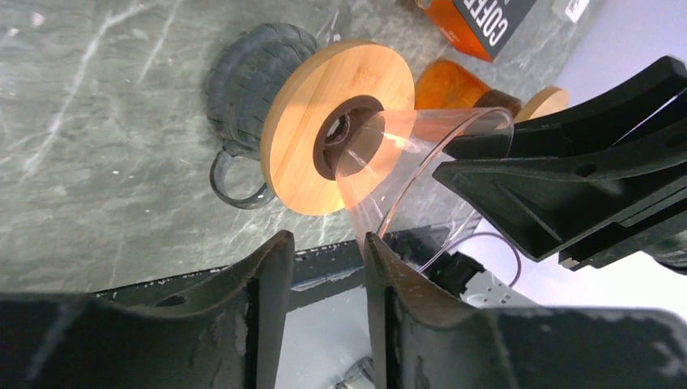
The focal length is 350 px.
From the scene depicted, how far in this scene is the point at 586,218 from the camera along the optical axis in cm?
17.8

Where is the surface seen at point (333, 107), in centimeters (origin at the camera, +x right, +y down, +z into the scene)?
(-0.5, -5.2, 20.3)

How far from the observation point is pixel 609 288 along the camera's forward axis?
0.71m

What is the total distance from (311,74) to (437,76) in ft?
0.90

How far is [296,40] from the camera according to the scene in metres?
0.27

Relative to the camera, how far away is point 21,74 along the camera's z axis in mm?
191

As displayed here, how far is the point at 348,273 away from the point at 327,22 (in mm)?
389

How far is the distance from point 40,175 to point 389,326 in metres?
0.26

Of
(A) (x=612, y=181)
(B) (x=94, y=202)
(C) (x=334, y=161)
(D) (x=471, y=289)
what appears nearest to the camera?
(A) (x=612, y=181)

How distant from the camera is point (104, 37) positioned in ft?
0.67

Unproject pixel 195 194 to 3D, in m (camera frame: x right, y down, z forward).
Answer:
(-0.129, -0.002, 0.306)

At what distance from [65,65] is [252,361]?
0.706 ft

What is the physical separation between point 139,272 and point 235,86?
19.7cm

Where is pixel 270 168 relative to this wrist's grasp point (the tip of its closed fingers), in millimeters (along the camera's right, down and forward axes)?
(-35, -34, 49)

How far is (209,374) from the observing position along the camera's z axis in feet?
0.20

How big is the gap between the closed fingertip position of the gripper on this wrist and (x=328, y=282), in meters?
0.41

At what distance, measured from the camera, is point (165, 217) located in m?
0.30

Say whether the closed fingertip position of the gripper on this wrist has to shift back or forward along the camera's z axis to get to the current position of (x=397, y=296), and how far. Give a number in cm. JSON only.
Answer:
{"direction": "back", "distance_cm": 7.1}

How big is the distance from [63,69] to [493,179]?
0.26 m

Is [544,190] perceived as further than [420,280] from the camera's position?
Yes

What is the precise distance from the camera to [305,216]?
42.5cm

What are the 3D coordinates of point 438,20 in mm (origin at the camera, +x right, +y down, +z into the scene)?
(94, -173, 341)

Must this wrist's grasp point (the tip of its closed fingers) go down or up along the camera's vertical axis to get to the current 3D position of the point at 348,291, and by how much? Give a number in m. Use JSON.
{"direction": "down", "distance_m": 0.149}

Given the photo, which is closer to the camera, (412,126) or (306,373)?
(412,126)

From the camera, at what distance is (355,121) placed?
0.723 feet

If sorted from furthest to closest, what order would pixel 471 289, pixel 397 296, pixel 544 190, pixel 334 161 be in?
pixel 471 289, pixel 334 161, pixel 544 190, pixel 397 296

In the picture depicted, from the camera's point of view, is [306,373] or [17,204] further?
[306,373]
